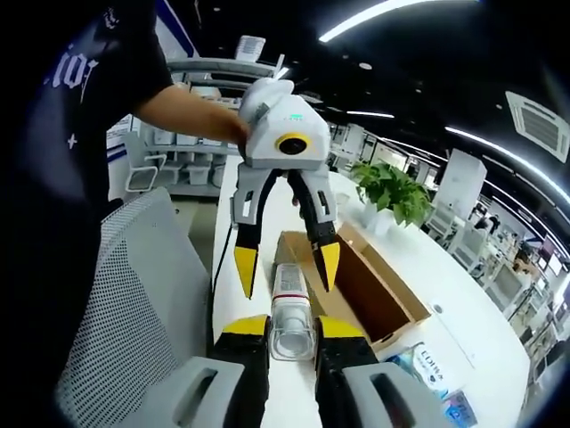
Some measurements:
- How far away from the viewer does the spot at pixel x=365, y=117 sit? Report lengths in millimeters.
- Maybe 5132 mm.
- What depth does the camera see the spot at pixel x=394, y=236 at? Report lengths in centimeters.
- 80.4 cm or so.
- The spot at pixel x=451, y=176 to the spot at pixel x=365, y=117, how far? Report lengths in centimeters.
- It's about 335.5 cm.
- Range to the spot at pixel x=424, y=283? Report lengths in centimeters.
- Estimated at 52.8 cm.
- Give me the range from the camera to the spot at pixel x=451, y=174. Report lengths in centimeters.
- 381.4 cm from the camera.
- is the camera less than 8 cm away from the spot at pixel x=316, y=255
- No.
